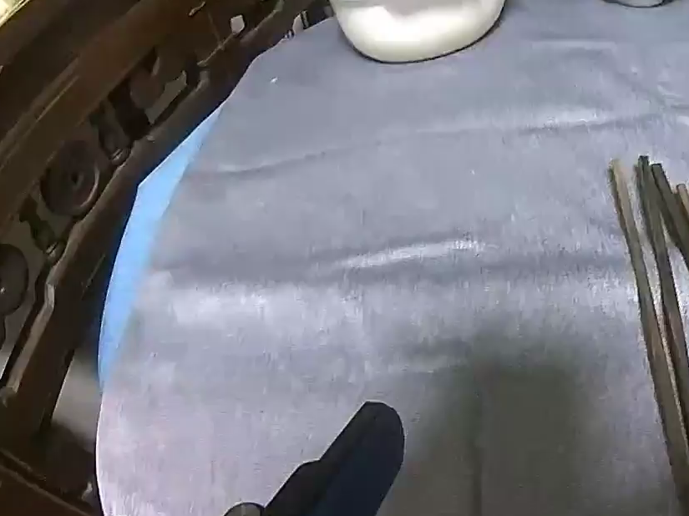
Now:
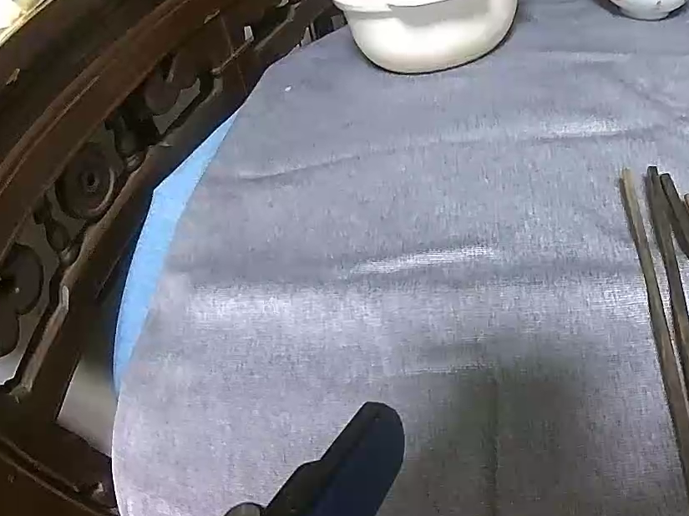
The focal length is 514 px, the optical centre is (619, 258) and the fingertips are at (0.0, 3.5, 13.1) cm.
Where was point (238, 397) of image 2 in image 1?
[220, 398]
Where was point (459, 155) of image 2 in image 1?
[445, 146]
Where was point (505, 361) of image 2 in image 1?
[490, 360]
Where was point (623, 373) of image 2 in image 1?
[612, 373]
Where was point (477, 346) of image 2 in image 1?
[460, 345]
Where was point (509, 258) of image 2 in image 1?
[495, 252]
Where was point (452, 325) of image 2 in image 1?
[435, 322]
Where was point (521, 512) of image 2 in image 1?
out of view
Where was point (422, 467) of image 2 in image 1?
[411, 471]
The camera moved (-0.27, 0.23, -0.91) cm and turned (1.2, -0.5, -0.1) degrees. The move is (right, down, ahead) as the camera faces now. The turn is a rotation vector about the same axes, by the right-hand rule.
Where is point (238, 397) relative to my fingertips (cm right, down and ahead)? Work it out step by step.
Same point in image 1: (220, 398)
Lens distortion: too large to triangulate
Depth ~ 17.4 cm
Right of the camera ~ -16.7 cm
Down from the camera ~ 6.1 cm
From the fingertips = (right, down, depth) - fingertips = (-16.7, 6.1, 17.4) - (0.0, 3.5, 13.1) = (-16.7, 2.6, 4.3) cm
Would closing now pinch that exact spot? no
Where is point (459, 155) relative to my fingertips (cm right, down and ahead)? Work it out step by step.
Same point in image 1: (445, 146)
Lens distortion: small
Corrected for the turn = (445, 146) rotated by (-1.2, 0.5, 0.1) degrees = (451, 157)
Parallax in x = 451 - 459 = -8 px, too small to triangulate
Depth ~ 28.2 cm
Right of the camera ~ -9.2 cm
Down from the camera ~ -6.0 cm
From the fingertips = (right, down, depth) - fingertips = (-9.2, -6.0, 28.2) - (0.0, 3.5, 13.1) = (-9.2, -9.5, 15.1) cm
Would closing now pinch that exact spot? no
